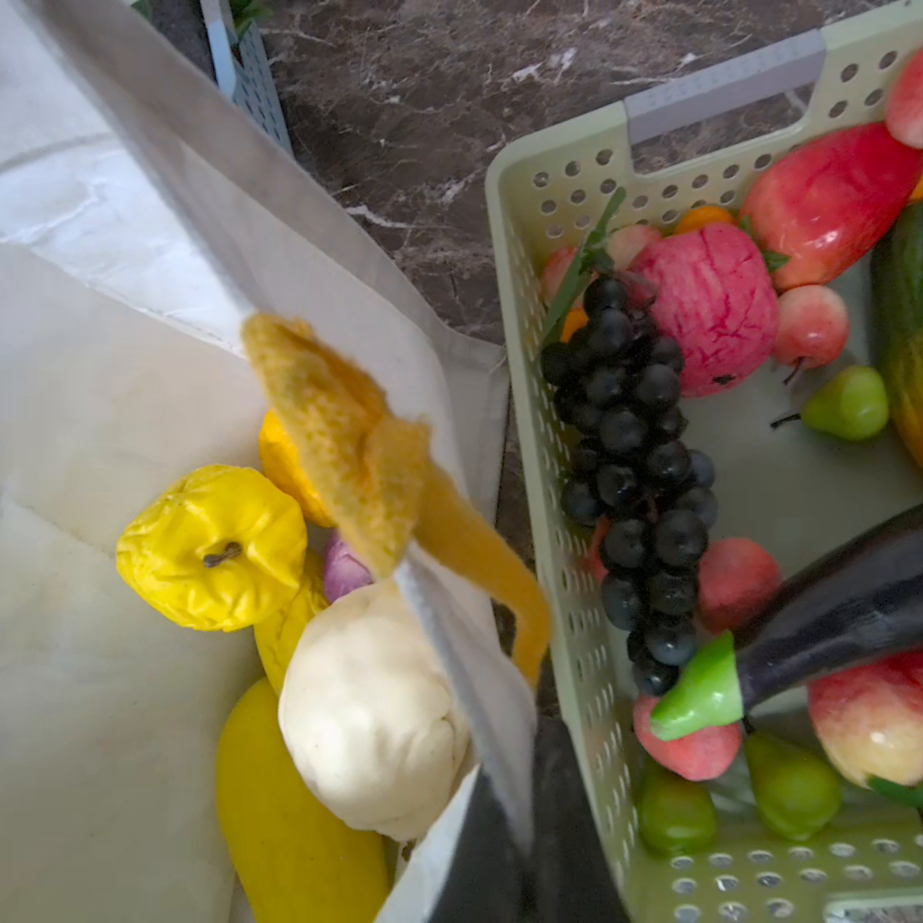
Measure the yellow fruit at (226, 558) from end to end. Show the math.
Actual size ≈ 6.1 cm
Edge pixels: (163, 495), (279, 610)
Apparent size = √((279 - 163)² + (610 - 495)²) = 163 px
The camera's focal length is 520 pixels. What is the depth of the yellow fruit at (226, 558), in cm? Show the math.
Distance from the camera = focal length × actual size / apparent size = 520 × 6.1 / 163 = 19.5 cm
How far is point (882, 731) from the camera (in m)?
0.177
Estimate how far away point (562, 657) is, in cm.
17.6
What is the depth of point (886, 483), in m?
0.238
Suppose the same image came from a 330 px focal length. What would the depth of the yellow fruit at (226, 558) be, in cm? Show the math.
Distance from the camera = focal length × actual size / apparent size = 330 × 6.1 / 163 = 12.3 cm
